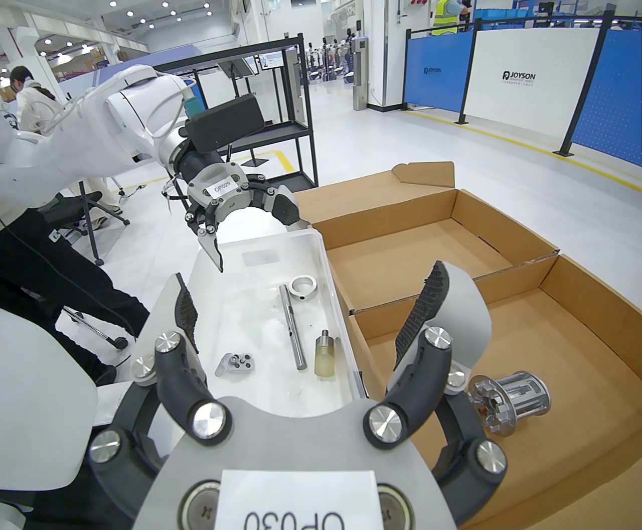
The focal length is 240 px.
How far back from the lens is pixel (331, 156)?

It's about 115.4 inches away.

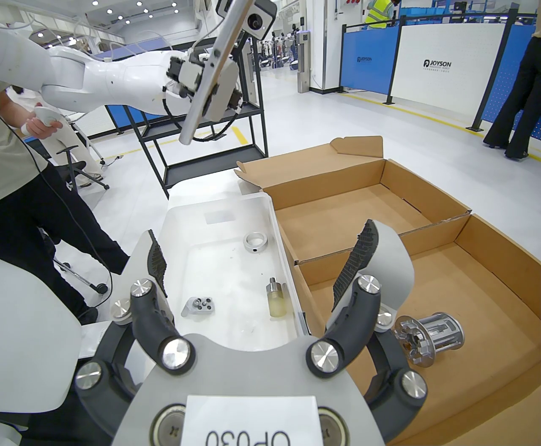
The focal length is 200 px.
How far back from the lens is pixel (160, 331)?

It's about 2.6 inches away.

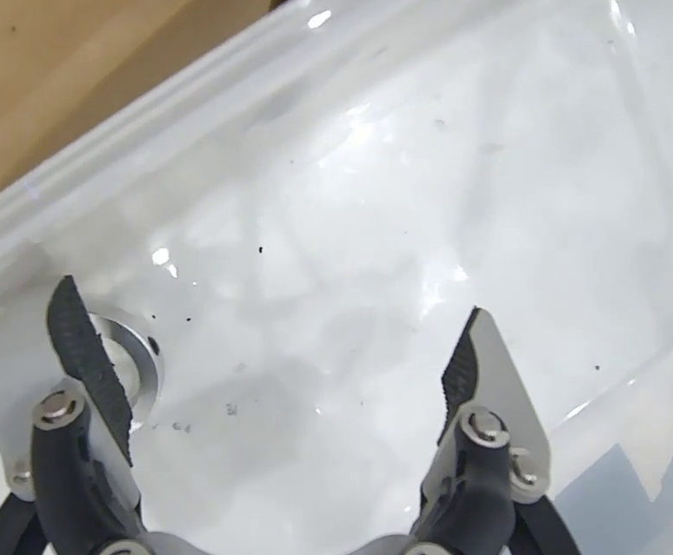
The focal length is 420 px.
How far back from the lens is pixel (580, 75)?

It's about 6.7 inches away.

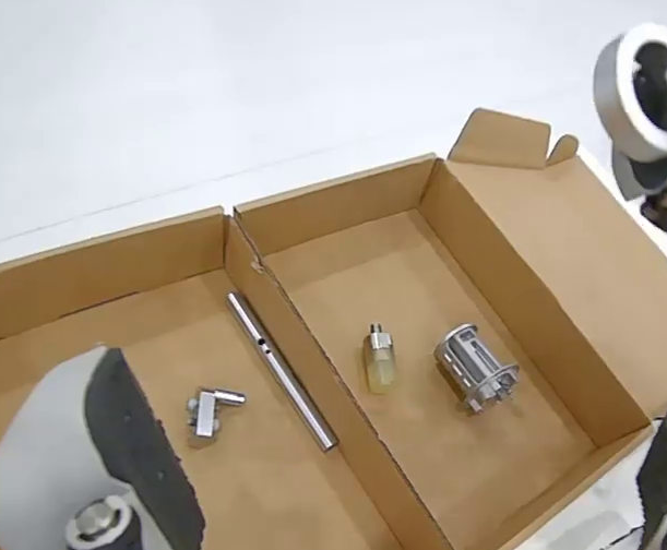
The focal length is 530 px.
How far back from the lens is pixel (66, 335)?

It's about 15.9 inches away.

